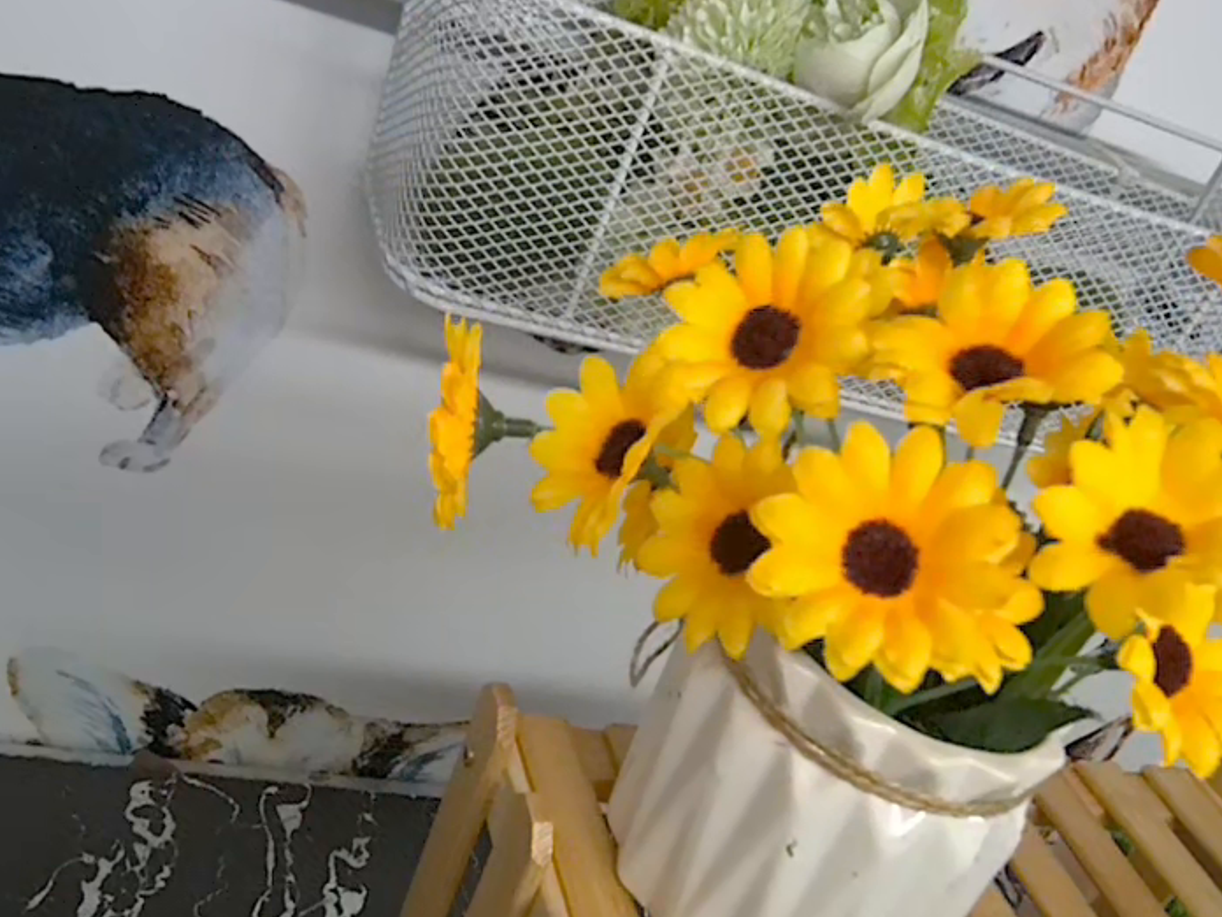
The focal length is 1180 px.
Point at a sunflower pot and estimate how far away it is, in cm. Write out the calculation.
Position in the image: (817, 838)
Edge pixels: (620, 776), (983, 891)
Span in pixels = √((983 - 620)² + (891 - 776)²) = 381 px
Real span ≈ 8.7 cm
Depth = focal length · real span / span in pixels = 1180 · 8.7 / 381 = 26.9 cm
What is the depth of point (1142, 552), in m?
0.192
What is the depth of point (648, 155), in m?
0.413
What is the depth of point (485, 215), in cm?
41.7
